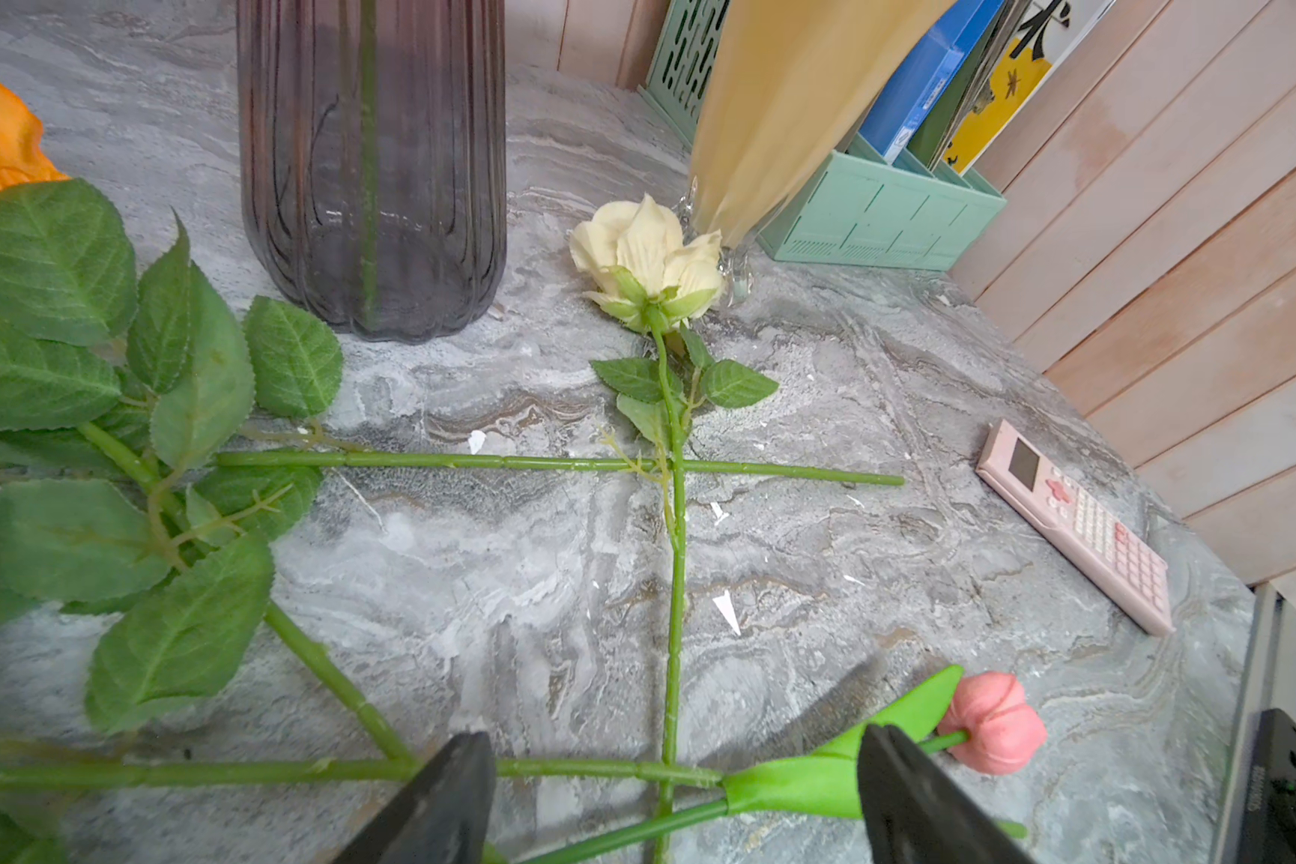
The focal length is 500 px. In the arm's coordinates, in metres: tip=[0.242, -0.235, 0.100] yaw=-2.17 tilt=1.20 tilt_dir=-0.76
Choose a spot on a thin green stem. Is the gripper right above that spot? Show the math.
Thin green stem: at (651, 829)
Going straight down, the gripper lands at: (565, 812)
Error right in the picture ≈ 0.025 m
Error up in the picture ≈ -0.005 m
Picture right, in the arm's axes = (cos(yaw), sin(yaw)) = (cos(-2.17), sin(-2.17)) = (-0.564, -0.826)
Picture up, in the arm's axes = (-sin(yaw), cos(yaw)) = (0.826, -0.564)
Move = error right * picture right + error up * picture up = 0.025 * (-0.564, -0.826) + (-0.005) * (0.826, -0.564) = (-0.018, -0.018) m
Goal = tip + move = (0.242, -0.235) + (-0.018, -0.018) = (0.224, -0.253) m
Length of the move = sqrt((-0.018)^2 + (-0.018)^2) = 0.025 m
Lined up (within 0.02 m)? 0.025 >= 0.02, so no
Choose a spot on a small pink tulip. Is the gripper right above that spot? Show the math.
Small pink tulip: at (990, 710)
Going straight down, the gripper lands at: (565, 812)
Error right in the picture ≈ 0.172 m
Error up in the picture ≈ 0.039 m
Picture right, in the arm's axes = (cos(yaw), sin(yaw)) = (cos(-2.17), sin(-2.17)) = (-0.564, -0.826)
Picture up, in the arm's axes = (-sin(yaw), cos(yaw)) = (0.826, -0.564)
Move = error right * picture right + error up * picture up = 0.172 * (-0.564, -0.826) + 0.039 * (0.826, -0.564) = (-0.065, -0.164) m
Goal = tip + move = (0.242, -0.235) + (-0.065, -0.164) = (0.177, -0.399) m
Length of the move = sqrt((-0.065)^2 + (-0.164)^2) = 0.176 m
Lined up (within 0.02 m)? 0.176 >= 0.02, so no
